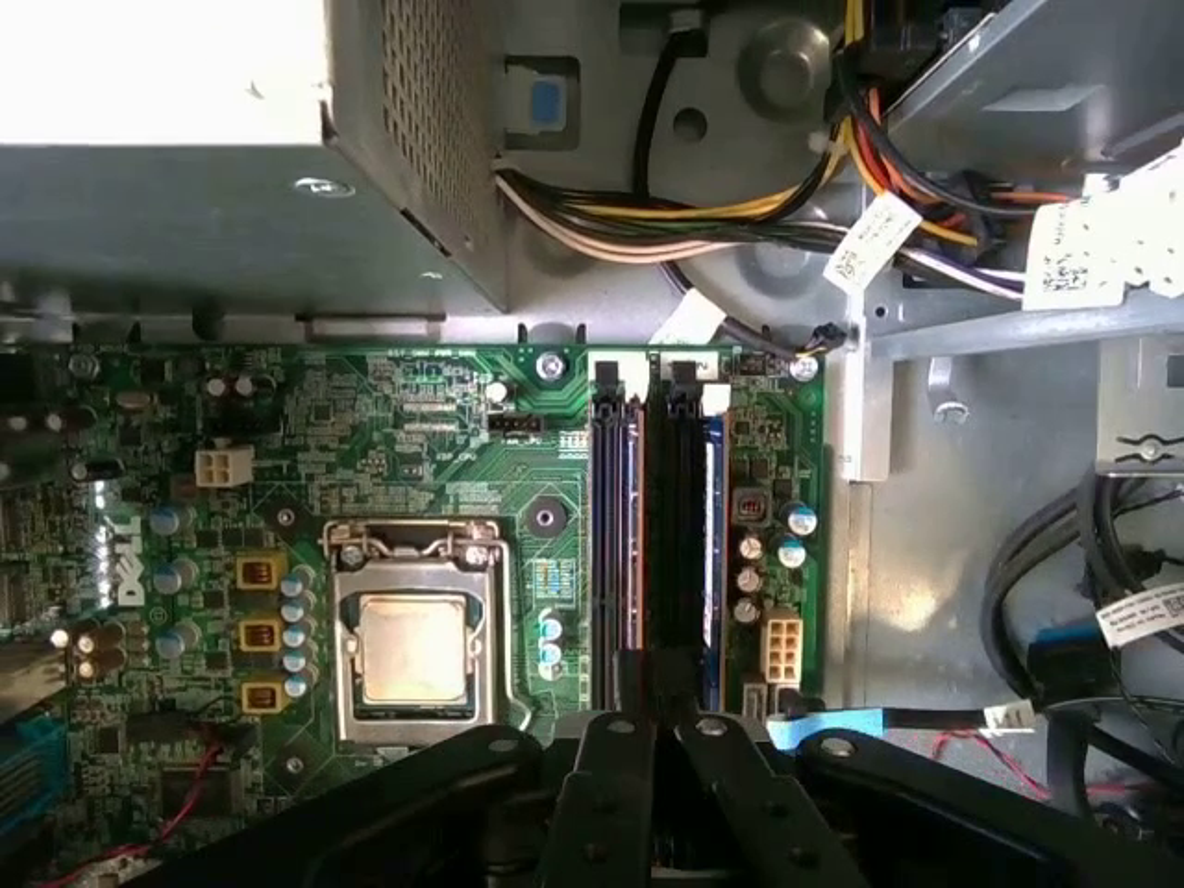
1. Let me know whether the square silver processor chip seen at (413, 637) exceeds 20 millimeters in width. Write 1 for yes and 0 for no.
1
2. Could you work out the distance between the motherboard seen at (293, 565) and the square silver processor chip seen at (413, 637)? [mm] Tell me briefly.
About 41 millimeters.
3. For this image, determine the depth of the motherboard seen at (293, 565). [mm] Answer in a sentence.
It's 211 millimeters away.
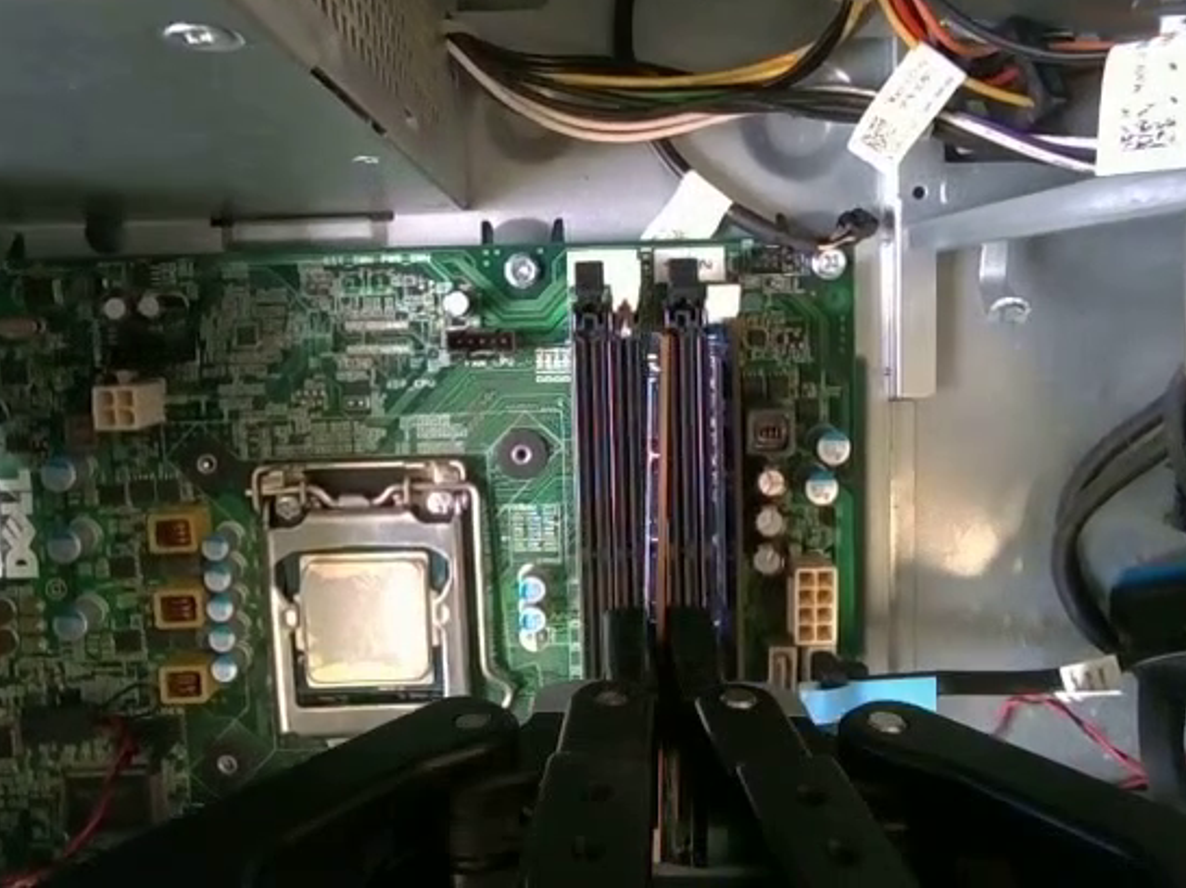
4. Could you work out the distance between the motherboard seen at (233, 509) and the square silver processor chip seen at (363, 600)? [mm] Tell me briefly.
About 38 millimeters.
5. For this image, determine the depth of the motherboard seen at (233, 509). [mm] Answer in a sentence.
It's 204 millimeters away.
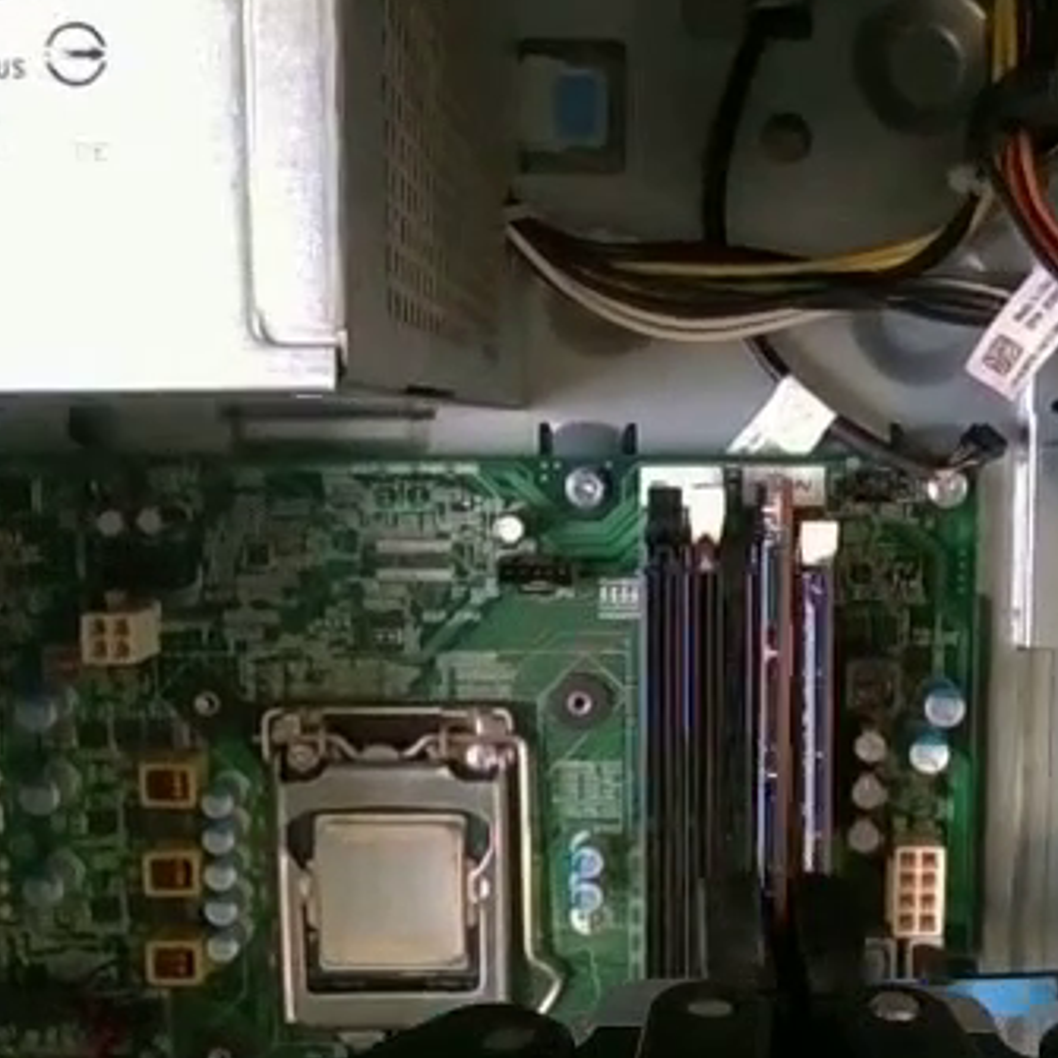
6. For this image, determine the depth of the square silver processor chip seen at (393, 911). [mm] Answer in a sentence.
It's 250 millimeters away.
